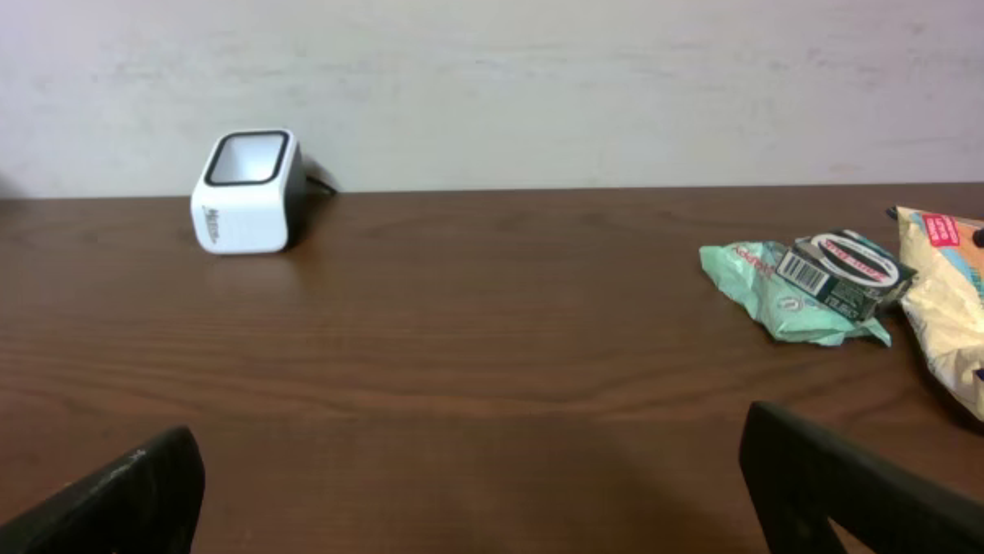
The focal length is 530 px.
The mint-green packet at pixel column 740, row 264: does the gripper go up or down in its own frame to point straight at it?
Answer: Move the gripper down.
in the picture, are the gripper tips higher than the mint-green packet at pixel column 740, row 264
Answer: No.
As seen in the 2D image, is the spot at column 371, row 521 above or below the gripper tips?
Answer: In the 2D image, the spot at column 371, row 521 is below the gripper tips.
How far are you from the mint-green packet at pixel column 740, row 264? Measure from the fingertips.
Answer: About 0.376 m straight-line.
